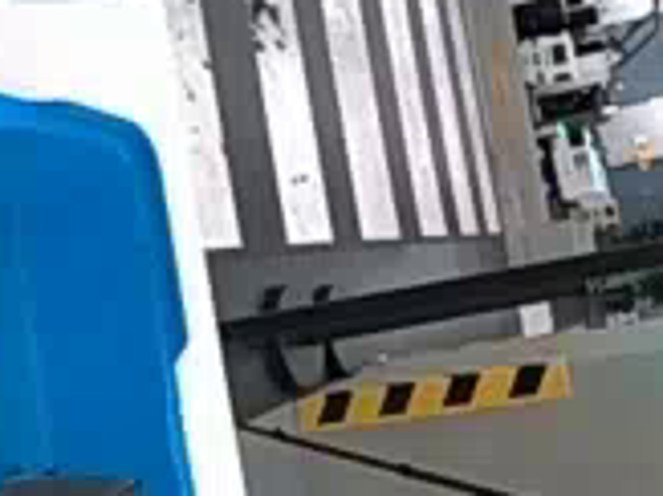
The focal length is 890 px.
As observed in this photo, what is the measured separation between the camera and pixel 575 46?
886.6 centimetres

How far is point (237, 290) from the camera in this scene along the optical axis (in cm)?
243.4

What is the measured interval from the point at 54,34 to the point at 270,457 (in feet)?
6.502

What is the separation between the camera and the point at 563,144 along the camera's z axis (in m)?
9.332

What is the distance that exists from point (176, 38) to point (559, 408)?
140.7cm

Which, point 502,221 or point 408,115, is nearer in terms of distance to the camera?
point 408,115

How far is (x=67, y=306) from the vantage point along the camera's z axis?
47.3 centimetres

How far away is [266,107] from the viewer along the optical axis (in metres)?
2.792

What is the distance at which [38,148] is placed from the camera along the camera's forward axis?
433 millimetres

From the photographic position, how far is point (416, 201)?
4.337 m

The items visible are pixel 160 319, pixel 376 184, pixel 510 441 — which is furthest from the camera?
pixel 376 184

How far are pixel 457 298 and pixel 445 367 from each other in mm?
952

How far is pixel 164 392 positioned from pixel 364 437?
215.5 cm

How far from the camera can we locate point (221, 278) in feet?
7.749

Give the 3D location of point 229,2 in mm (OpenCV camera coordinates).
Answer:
(-291, -730, 2667)

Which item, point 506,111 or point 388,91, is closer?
point 388,91

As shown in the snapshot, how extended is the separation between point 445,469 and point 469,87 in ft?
14.384

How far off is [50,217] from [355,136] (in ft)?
10.189

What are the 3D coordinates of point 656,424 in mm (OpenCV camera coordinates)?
(870, 475, 2274)

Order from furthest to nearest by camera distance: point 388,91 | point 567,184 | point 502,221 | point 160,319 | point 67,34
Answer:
point 567,184 > point 502,221 > point 388,91 > point 67,34 > point 160,319

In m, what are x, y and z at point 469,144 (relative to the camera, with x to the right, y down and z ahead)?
(0.944, -0.702, 5.901)

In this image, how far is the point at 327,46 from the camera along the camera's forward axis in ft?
11.159

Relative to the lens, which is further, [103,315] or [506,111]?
[506,111]
